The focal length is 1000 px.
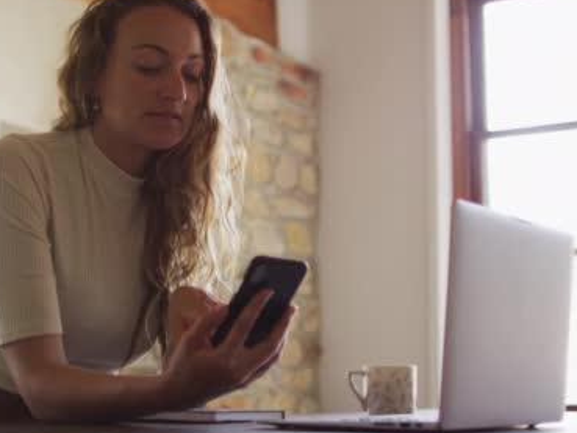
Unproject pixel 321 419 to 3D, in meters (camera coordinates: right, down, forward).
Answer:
(0.05, 0.29, 1.44)

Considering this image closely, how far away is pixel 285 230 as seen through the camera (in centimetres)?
385

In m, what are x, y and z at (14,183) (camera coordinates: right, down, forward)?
(-0.40, -0.05, 1.43)

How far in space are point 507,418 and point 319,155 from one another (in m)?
2.88

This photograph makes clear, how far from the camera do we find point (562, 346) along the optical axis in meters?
1.47

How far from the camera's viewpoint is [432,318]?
3.73 m

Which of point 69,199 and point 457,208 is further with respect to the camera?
point 69,199

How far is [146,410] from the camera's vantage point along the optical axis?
1.29m

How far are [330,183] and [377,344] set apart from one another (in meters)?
0.69

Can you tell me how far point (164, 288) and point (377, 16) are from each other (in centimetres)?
266

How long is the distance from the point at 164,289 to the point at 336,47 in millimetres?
2685

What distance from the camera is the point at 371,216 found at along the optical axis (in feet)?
13.0

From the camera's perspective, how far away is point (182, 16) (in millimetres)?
1704

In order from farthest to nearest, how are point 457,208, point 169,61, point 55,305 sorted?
1. point 169,61
2. point 55,305
3. point 457,208

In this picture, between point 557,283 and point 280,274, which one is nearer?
point 280,274

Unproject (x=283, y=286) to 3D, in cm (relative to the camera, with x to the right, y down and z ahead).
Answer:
(-1, 8, 119)

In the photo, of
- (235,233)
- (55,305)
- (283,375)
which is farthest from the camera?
(283,375)

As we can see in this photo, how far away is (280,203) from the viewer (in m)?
3.83

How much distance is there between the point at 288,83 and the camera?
3.92 m

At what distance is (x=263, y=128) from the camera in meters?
3.76

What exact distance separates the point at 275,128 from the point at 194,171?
210 cm

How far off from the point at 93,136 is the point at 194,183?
0.20 meters

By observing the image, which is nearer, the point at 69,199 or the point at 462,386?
the point at 462,386
